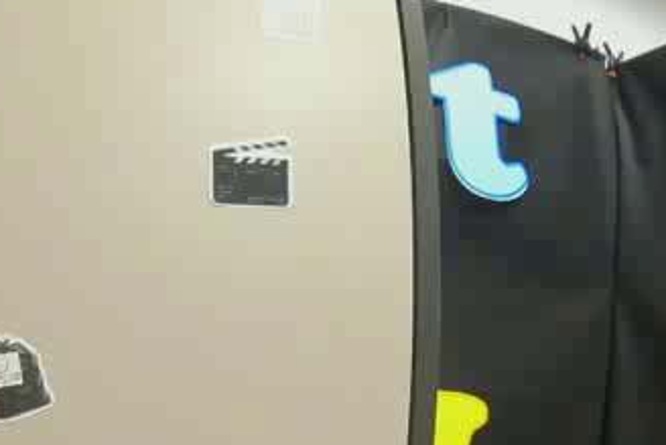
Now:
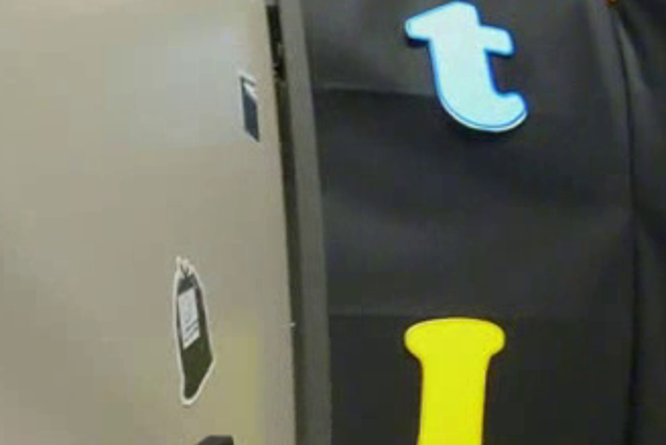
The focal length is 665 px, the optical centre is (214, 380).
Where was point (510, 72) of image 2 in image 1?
[515, 140]
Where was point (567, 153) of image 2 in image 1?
[557, 229]
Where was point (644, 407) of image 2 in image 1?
out of view
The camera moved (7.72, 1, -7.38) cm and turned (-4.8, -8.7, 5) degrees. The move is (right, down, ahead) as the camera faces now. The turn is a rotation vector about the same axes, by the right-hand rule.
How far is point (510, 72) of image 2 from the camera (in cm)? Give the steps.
In image 1: (515, 140)
Lens distortion: too large to triangulate
Depth by eye ≈ 80.9 cm
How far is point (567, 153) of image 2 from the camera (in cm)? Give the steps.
In image 1: (557, 229)
Lens distortion: too large to triangulate
Depth by eye ≈ 82.2 cm
